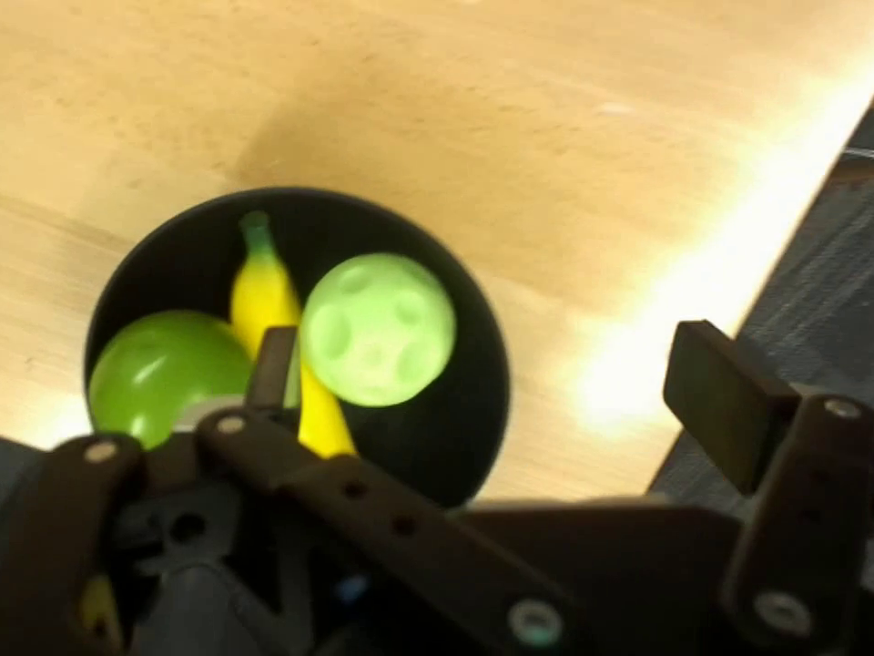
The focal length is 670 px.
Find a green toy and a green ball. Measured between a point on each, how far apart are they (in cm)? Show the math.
Green toy: at (143, 385), depth ≈ 23.8 cm
Green ball: at (377, 315), depth ≈ 25.7 cm
Offset across the image ≈ 8.7 cm
Depth offset = 25.7 - 23.8 = 1.9 cm
Total distance = √(offset across the image² + depth offset²) = √(8.7² + 1.9²) = 8.9 cm
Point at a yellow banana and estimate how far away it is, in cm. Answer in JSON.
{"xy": [264, 303], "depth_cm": 28.7}
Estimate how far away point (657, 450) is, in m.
0.348
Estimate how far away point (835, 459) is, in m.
0.092
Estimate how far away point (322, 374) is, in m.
0.268
